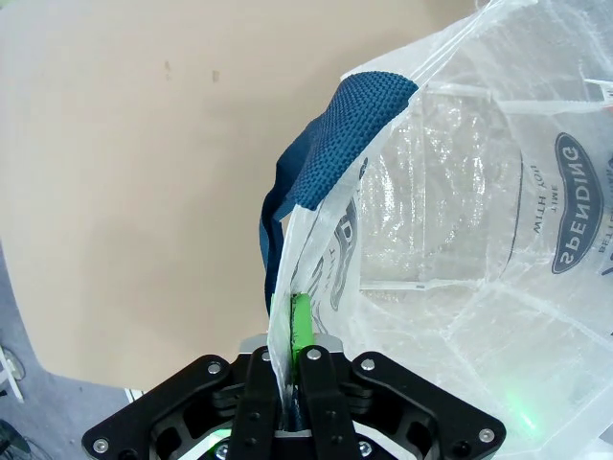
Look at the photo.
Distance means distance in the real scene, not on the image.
distance pixel [179, 177] to pixel [393, 154]: 9.1 in.
distance pixel [43, 390] to pixel [264, 11]: 97.3 in.
distance pixel [227, 264] to pixel [277, 56]: 9.3 in.
pixel [277, 56] depth from viewpoint: 13.0 in.
viewer distance to pixel [179, 177]: 14.3 in.
measured depth of pixel [43, 390]: 64.3 in.
farther from viewpoint pixel [65, 197] vs pixel [264, 11]: Pixel [65, 197].
